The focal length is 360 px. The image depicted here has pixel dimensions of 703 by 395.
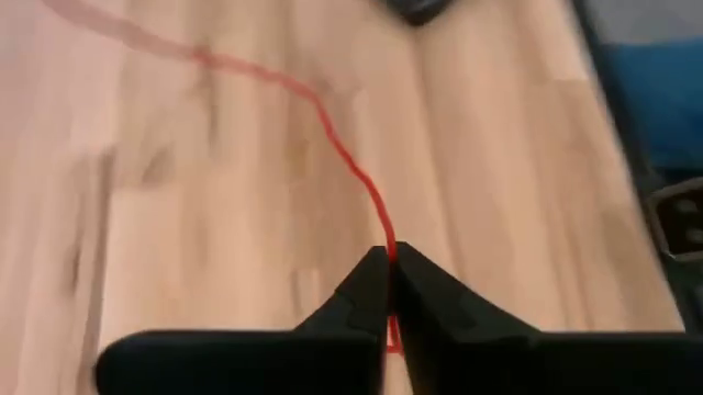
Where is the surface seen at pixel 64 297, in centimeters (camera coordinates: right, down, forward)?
(-17.9, 6.0, 21.7)

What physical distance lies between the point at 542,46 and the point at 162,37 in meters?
0.305

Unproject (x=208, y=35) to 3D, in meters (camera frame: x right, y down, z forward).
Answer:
(-0.115, -0.130, 0.277)

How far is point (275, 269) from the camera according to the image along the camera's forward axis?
0.229 metres

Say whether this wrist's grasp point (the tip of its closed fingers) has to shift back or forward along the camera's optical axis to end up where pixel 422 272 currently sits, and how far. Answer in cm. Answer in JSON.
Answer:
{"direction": "back", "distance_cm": 2.6}

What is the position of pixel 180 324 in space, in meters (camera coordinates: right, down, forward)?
(-0.106, 0.075, 0.216)

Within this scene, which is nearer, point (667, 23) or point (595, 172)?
point (595, 172)

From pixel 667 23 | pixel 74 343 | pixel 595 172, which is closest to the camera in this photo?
pixel 74 343

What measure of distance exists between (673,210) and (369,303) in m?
0.259

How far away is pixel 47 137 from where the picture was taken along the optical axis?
246 millimetres

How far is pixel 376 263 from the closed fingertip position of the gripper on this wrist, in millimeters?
21

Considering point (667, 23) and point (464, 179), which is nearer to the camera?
point (464, 179)

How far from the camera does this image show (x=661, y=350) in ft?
0.114

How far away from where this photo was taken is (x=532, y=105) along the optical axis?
273 mm

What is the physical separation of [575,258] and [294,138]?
0.211 meters

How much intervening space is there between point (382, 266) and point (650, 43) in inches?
14.36

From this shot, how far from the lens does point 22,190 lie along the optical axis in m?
0.235

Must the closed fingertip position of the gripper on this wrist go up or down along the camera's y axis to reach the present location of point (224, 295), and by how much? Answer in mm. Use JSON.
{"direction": "down", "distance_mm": 40}

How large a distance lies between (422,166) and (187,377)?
0.232 metres

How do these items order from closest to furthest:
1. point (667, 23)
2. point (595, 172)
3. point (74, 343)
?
point (74, 343)
point (595, 172)
point (667, 23)

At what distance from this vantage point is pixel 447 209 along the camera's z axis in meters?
0.246

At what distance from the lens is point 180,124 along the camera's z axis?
0.254m

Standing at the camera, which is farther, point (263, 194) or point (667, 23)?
point (667, 23)

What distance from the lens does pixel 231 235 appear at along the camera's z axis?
0.233 meters

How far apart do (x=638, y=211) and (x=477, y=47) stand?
17.1cm

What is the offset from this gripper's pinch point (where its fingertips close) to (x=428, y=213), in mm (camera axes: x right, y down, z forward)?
(41, -11, 135)

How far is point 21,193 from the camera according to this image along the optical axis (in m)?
0.234
